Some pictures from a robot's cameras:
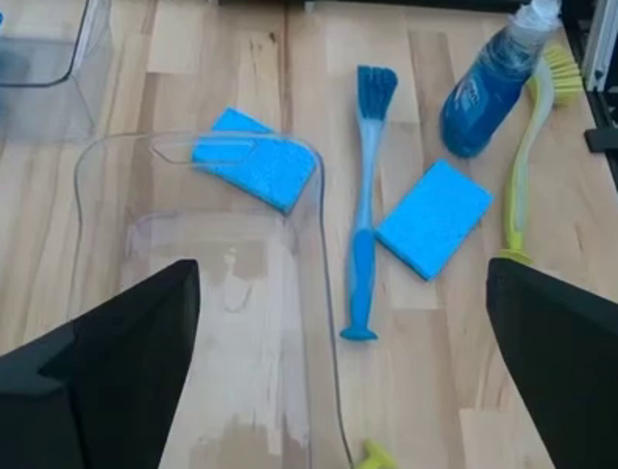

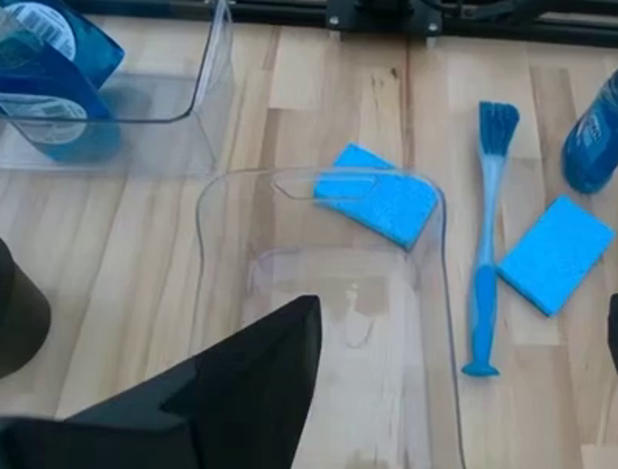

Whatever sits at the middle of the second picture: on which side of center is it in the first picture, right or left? left
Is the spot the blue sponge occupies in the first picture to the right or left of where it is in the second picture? left
